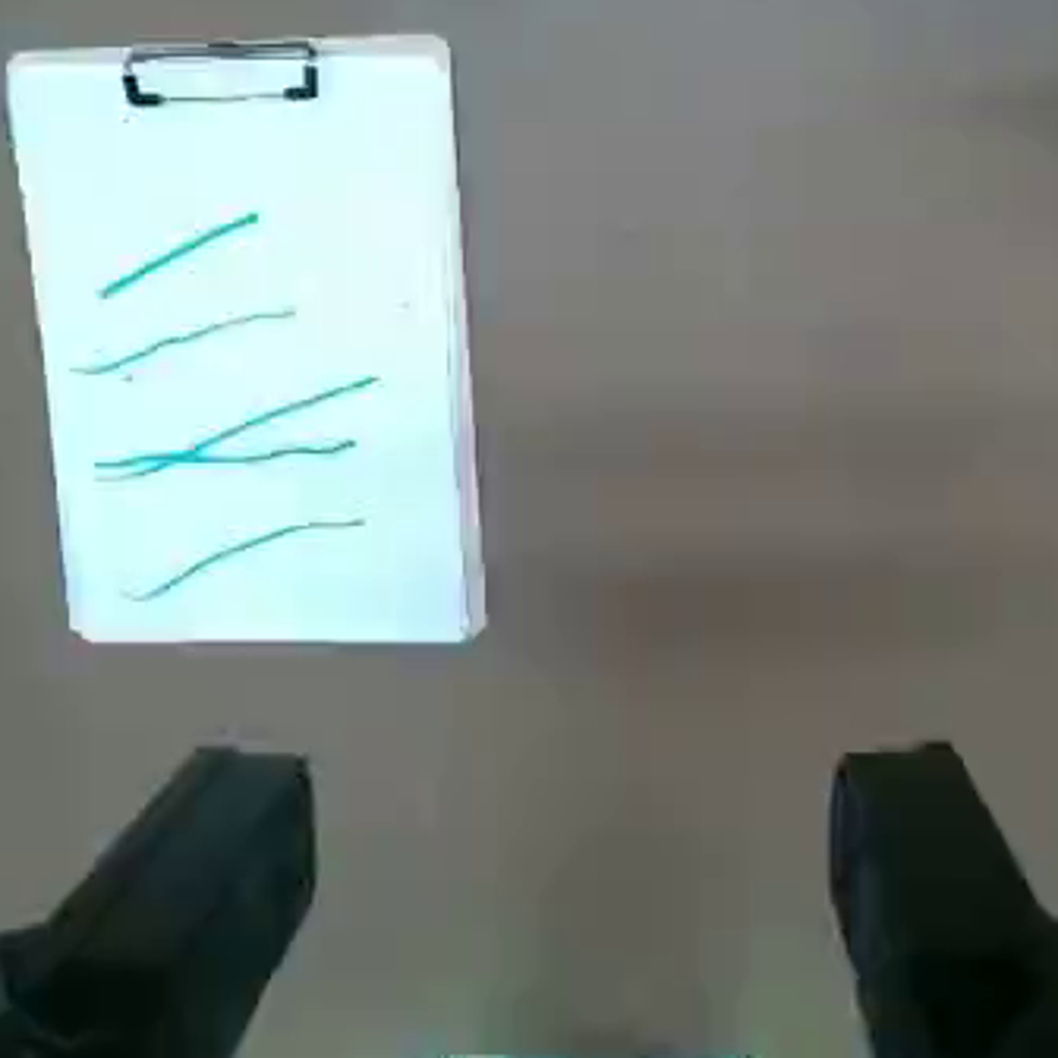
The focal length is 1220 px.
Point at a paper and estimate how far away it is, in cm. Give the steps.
Pixel: (247, 262)
Edges: (230, 101), (264, 638)
Size in pixels = sqrt((264 - 230)**2 + (638 - 101)**2) = 538 px
Actual size ~ 28.0 cm
Distance from the camera = focal length * actual size / size in pixels = 1220 * 28.0 / 538 = 63.5 cm
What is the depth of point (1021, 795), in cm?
65.6
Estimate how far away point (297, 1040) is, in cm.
70.1
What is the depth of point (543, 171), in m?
0.60
